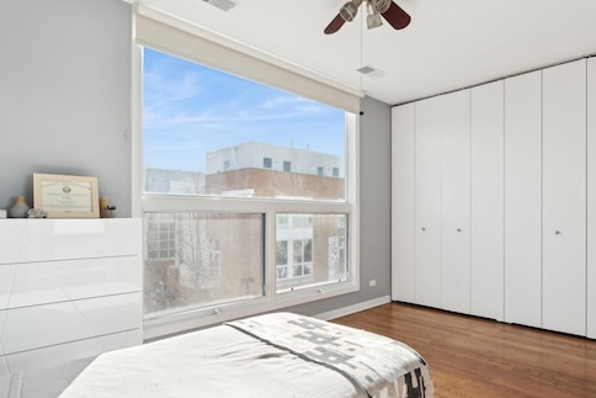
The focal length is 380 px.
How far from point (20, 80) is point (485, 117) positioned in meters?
4.18

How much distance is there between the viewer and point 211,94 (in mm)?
3536

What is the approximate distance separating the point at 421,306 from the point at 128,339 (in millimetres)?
3547

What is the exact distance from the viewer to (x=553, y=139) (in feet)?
11.9

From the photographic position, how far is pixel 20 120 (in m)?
2.53

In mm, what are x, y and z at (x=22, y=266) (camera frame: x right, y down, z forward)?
(-1491, 377, 2181)

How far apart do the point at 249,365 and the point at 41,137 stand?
2.06 m

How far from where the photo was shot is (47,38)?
8.69ft

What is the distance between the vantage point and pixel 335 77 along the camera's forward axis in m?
4.23

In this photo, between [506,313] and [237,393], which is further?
[506,313]

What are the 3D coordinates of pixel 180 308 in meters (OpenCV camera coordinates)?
(-0.99, 0.94, 3.26)

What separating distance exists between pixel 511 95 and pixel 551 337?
8.32 feet

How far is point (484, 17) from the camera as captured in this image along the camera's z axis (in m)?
2.88

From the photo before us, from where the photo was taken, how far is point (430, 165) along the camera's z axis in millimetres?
4696

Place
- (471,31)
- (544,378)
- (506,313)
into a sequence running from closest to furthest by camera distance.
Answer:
1. (544,378)
2. (471,31)
3. (506,313)

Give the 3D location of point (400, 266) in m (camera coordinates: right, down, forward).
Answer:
(1.41, 0.93, 4.98)

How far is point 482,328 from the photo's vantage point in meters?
3.79

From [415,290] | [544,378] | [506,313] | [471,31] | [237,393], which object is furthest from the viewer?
[415,290]

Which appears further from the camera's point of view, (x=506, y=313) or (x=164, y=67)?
(x=506, y=313)

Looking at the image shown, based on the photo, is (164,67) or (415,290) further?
(415,290)

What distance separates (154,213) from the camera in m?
3.16

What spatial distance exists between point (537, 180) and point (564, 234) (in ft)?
2.00

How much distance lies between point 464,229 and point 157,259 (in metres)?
3.34
